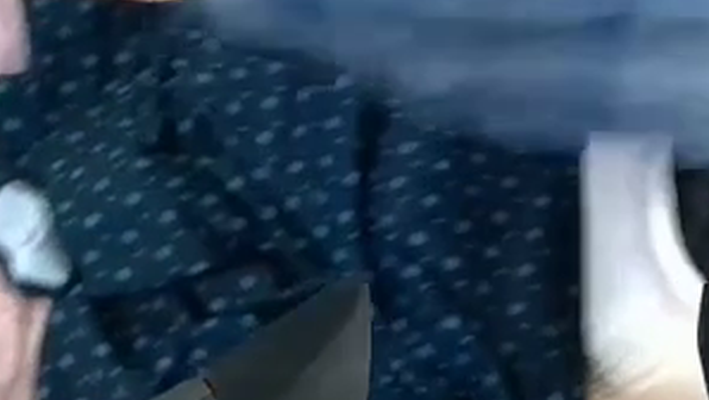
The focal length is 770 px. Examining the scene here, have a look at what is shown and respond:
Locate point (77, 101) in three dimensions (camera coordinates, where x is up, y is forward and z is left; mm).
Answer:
(44, 358, 122)

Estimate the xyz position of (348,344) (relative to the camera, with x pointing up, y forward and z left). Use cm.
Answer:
(-1.7, 9.0, 0.0)

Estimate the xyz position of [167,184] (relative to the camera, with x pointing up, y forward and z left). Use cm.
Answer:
(0.7, 32.9, 7.6)

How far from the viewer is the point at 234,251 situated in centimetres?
33.1

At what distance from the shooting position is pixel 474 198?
0.299 metres

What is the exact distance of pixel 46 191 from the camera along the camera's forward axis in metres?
0.342

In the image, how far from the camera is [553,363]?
0.280m

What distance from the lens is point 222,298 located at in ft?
1.093

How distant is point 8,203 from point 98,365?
82 millimetres

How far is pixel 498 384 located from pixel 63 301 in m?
0.186

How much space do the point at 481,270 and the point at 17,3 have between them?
0.768 feet

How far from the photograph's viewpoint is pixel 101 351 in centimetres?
32.9

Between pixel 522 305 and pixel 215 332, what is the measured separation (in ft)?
0.426

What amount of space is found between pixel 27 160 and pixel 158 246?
0.075m

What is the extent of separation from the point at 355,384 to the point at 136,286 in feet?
0.820

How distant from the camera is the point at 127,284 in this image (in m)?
0.329

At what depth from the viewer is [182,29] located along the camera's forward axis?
0.360 metres

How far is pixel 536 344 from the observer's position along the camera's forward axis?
28.1 centimetres
